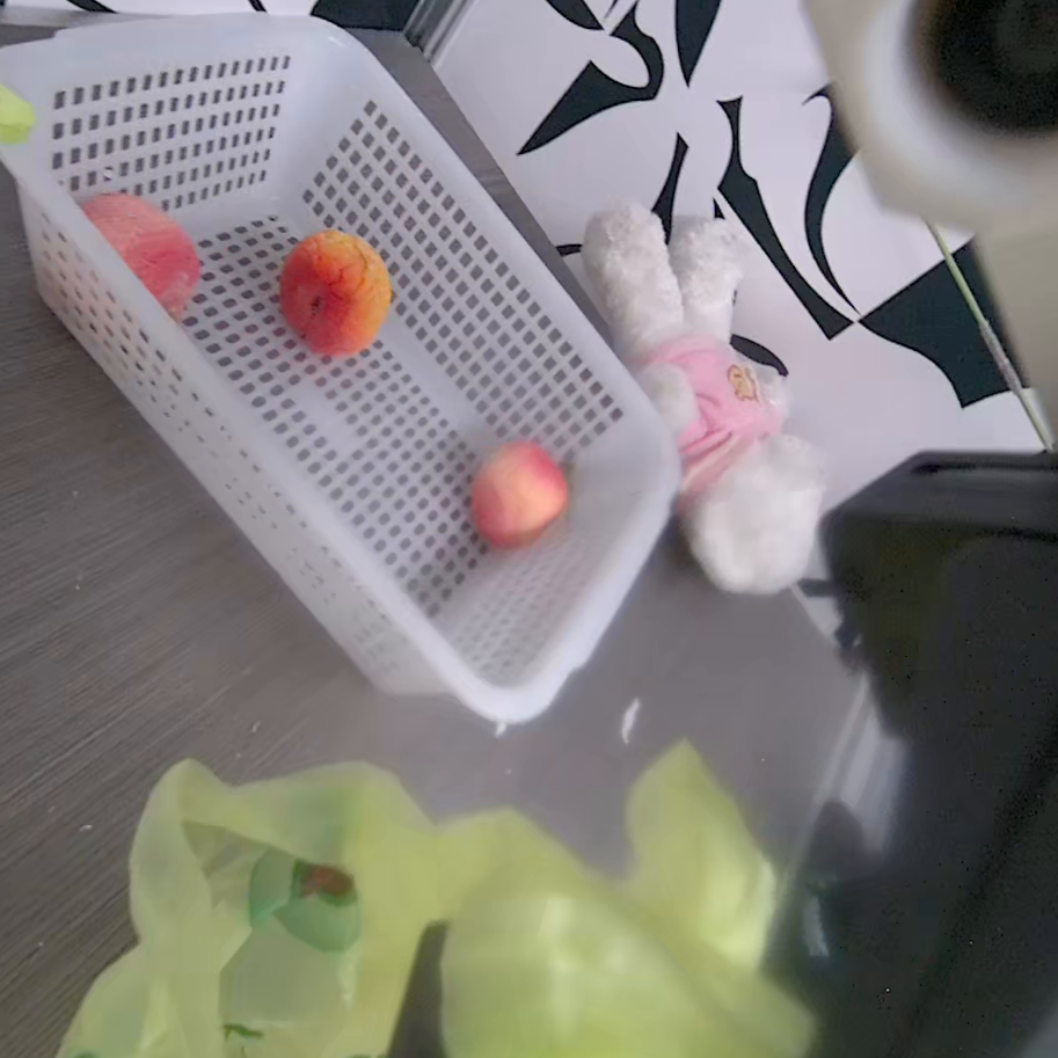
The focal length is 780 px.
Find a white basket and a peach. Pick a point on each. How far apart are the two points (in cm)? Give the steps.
White basket: pixel (240, 118), depth ≈ 46.0 cm
Peach: pixel (333, 274), depth ≈ 45.1 cm
Offset in the image plane ≈ 10.5 cm
Depth offset = 46.0 - 45.1 = 0.9 cm
Distance = √(offset in the image plane² + depth offset²) = √(10.5² + 0.9²) = 10.5 cm
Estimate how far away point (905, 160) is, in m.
0.08
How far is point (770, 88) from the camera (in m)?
0.66
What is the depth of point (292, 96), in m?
0.48
